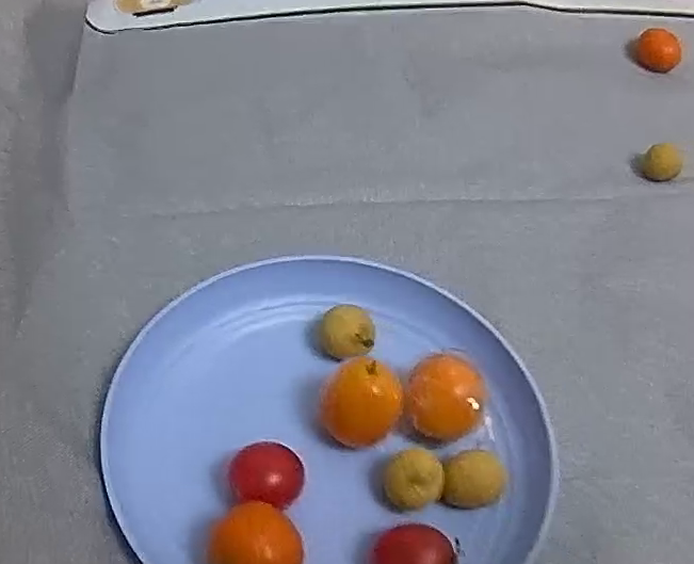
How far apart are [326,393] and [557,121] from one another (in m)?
0.306

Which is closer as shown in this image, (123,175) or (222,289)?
(222,289)

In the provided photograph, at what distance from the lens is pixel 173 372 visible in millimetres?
356

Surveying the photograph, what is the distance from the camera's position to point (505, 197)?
1.605 feet

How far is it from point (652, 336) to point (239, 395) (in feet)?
0.780

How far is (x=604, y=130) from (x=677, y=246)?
0.363 feet

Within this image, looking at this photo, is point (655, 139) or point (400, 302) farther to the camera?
point (655, 139)

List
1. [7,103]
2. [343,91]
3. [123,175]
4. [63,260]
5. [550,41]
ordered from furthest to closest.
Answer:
[550,41], [343,91], [123,175], [63,260], [7,103]

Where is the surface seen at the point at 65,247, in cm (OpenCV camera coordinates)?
(-14.5, -2.1, 39.6)

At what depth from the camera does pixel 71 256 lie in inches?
15.56

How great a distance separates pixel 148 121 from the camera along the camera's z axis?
493mm

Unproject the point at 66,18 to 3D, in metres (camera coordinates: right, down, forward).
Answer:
(-0.163, -0.166, 0.446)

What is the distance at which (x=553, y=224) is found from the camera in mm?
480

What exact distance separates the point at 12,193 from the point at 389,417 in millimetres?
203

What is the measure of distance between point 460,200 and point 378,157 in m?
0.058

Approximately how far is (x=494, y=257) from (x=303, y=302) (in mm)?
124

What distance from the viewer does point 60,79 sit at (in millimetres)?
451

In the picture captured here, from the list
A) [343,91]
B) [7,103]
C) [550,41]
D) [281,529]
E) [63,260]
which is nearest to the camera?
[281,529]

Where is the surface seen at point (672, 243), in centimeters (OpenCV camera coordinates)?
(20.9, -3.1, 48.4)

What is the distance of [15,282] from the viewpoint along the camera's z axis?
0.339 meters

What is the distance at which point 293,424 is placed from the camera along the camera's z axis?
13.96 inches

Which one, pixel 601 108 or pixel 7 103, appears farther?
pixel 601 108

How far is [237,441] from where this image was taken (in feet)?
1.125
